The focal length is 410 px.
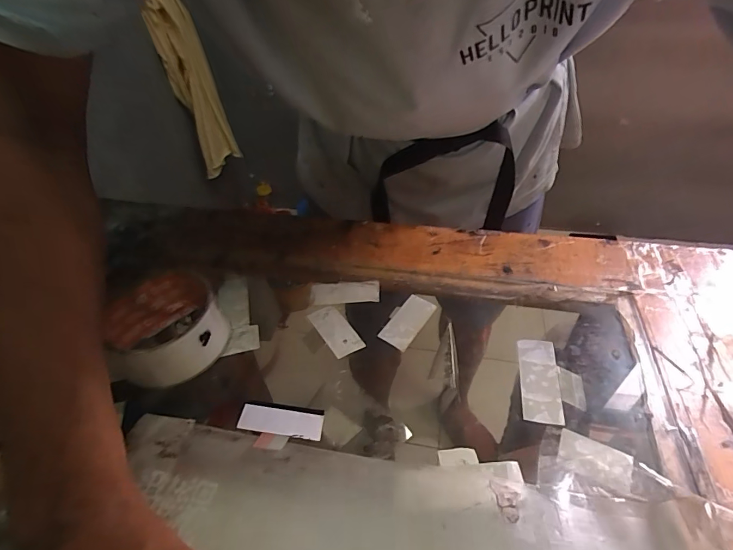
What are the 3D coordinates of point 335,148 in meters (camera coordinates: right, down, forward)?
(-0.041, -0.165, 0.536)

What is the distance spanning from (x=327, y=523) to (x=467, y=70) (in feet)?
0.923

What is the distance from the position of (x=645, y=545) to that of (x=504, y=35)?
0.292 m

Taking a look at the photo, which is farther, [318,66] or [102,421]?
[318,66]

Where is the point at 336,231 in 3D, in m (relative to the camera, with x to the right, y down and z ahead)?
(-0.033, -0.047, 0.444)

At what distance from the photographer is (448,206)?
570mm

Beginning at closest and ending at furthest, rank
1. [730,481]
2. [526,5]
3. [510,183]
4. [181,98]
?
[526,5], [730,481], [510,183], [181,98]

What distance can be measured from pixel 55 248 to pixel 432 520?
27.2cm

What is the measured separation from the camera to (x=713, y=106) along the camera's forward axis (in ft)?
3.878

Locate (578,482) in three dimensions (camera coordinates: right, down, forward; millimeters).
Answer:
(129, 126, 255)

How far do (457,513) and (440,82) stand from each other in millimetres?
258

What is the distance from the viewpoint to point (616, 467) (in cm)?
26.1

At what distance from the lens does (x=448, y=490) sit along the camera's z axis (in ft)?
0.815

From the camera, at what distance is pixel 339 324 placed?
1.155 ft

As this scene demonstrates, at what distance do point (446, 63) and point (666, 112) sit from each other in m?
1.388

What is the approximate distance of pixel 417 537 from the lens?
23.4 centimetres

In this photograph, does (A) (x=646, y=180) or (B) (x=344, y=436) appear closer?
(B) (x=344, y=436)

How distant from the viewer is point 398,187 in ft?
1.740

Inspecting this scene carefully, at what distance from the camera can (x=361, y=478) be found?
0.851 feet

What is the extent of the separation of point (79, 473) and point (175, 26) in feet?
4.310

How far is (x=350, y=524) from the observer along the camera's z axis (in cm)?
24.0

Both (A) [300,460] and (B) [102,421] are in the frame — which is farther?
(A) [300,460]

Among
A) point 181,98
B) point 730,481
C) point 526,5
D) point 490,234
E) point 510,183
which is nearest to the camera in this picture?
point 526,5
